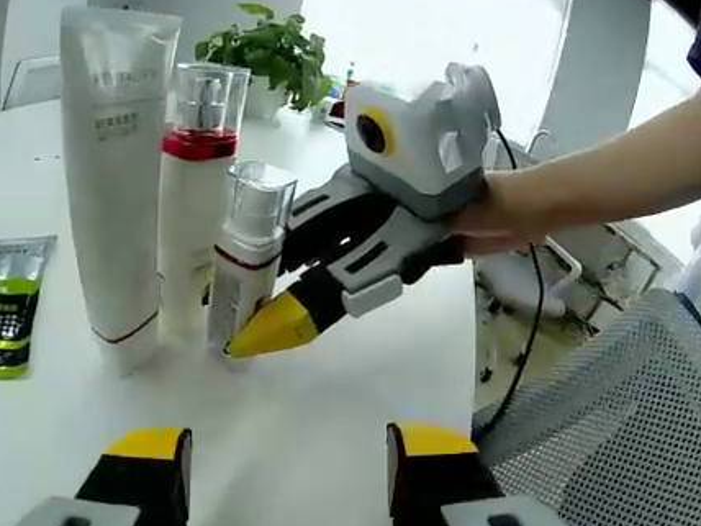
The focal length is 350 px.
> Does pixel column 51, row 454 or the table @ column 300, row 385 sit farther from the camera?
table @ column 300, row 385
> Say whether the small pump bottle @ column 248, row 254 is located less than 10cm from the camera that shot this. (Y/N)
N.
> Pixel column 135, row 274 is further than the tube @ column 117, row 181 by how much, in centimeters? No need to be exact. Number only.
3
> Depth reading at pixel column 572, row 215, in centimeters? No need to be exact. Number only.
20
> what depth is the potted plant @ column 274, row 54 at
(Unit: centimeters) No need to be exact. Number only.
75
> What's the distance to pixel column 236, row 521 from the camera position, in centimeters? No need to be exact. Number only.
12
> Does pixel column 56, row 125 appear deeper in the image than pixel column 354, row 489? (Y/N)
Y.
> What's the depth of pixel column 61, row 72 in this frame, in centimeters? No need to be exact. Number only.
7
